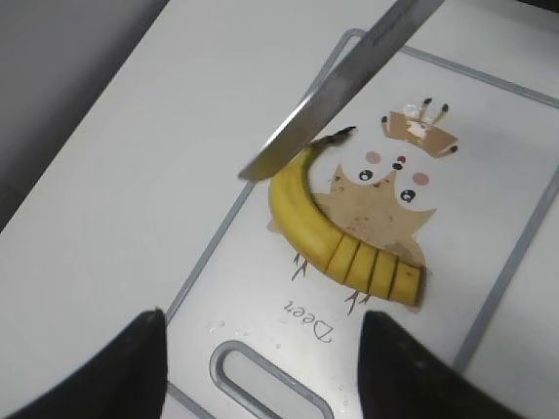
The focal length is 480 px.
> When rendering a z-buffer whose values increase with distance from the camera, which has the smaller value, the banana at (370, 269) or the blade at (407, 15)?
the blade
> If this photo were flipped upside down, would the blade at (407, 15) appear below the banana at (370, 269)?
yes
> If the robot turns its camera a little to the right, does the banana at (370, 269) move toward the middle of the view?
yes
